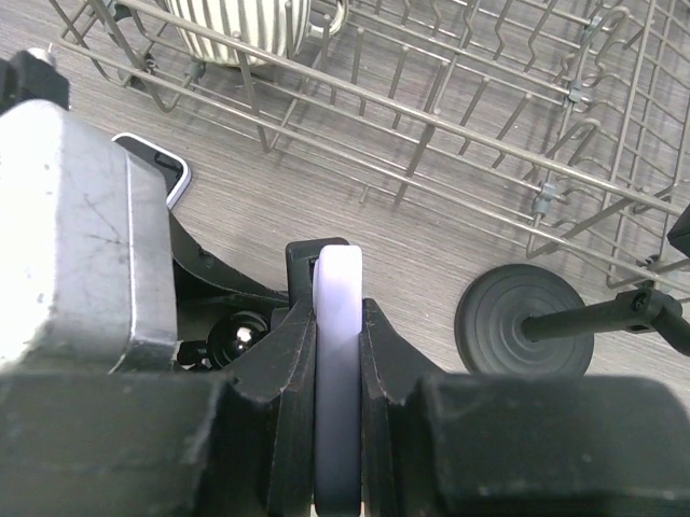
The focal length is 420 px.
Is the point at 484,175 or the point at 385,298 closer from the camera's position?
the point at 385,298

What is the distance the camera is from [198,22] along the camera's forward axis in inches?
10.73

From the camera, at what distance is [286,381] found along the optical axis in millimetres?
74

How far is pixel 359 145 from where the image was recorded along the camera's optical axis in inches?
14.93

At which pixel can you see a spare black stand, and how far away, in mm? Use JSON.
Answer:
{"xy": [526, 324], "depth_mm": 323}

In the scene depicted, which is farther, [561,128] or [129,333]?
[561,128]

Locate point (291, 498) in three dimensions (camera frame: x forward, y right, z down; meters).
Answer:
(0.074, -0.010, 0.043)

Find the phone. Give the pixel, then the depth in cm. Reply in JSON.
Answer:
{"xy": [336, 366], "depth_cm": 10.6}

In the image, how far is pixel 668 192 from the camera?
0.354 meters

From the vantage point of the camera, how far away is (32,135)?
0.191ft

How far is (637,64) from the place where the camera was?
1.086ft

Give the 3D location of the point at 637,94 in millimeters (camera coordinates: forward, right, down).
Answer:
(413, 288, -162)

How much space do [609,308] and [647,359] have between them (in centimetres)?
17.0

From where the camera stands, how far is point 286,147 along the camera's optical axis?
1.230 feet

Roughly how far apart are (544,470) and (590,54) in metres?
0.496

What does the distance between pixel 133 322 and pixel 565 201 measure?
1.117ft

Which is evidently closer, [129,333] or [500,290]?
[129,333]

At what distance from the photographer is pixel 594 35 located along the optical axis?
0.380 meters

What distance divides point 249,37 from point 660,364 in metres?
0.408
